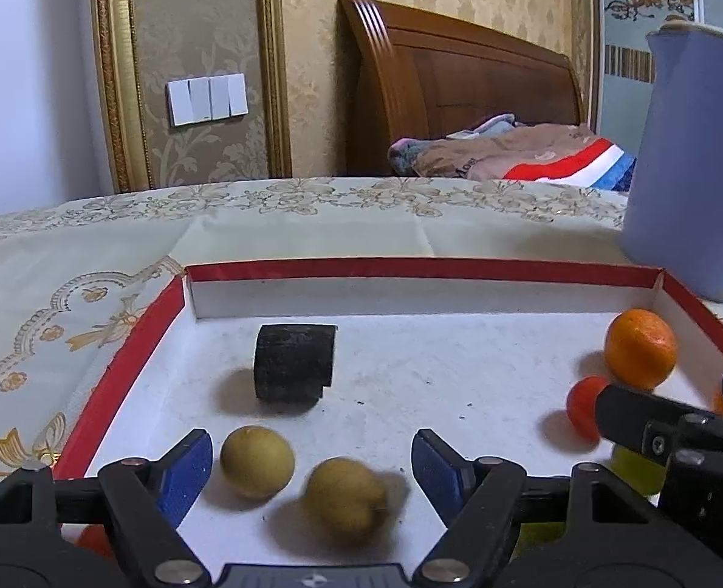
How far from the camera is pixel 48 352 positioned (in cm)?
22.7

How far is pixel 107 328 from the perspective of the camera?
0.829 ft

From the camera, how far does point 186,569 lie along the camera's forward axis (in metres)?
0.055

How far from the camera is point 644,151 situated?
13.58 inches

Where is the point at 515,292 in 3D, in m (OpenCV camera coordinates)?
(0.092, -0.002, 0.262)

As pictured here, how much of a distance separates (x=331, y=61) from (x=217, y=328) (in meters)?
1.011

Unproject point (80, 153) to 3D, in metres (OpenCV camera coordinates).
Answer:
(-0.530, -0.283, 0.728)

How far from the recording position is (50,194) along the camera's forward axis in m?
0.706

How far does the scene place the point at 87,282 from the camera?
1.012 feet

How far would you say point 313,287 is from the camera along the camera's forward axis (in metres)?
0.248

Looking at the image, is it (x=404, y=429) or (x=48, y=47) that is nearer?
(x=404, y=429)

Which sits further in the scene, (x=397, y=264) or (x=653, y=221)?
(x=653, y=221)

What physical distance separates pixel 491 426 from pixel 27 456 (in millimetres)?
212

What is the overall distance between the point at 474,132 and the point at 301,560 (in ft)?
4.531

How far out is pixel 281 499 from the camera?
0.154m

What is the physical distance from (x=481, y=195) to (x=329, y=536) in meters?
0.437

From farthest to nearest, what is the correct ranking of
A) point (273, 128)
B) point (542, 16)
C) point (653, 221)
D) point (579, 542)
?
1. point (542, 16)
2. point (273, 128)
3. point (653, 221)
4. point (579, 542)

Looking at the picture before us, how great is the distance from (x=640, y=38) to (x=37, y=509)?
3.837 metres

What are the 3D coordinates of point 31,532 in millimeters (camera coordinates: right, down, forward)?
(-54, 39, 53)

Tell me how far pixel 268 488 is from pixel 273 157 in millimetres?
922

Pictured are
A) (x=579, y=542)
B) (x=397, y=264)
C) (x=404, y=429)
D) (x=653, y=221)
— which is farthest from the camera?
(x=653, y=221)

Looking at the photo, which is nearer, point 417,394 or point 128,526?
point 128,526

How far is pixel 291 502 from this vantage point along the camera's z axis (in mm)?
153
